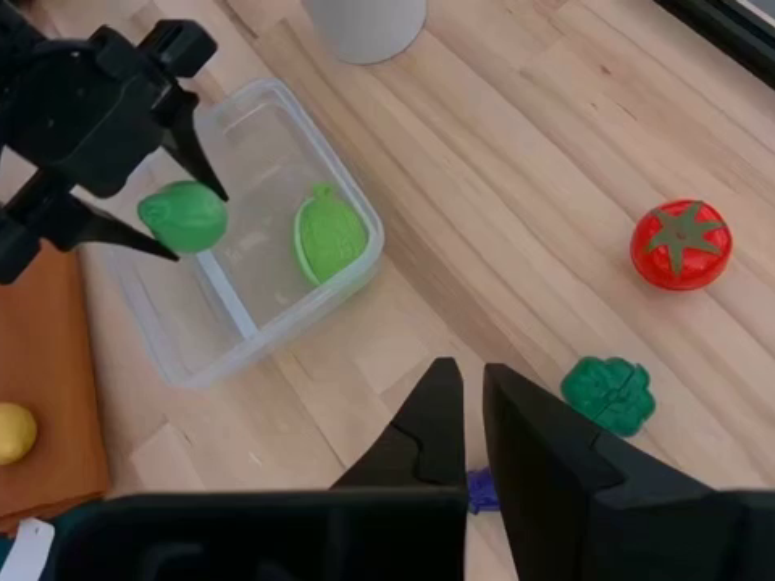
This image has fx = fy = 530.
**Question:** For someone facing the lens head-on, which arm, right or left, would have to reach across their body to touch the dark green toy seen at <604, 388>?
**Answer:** right

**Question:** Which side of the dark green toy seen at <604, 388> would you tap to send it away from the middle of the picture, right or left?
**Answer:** left

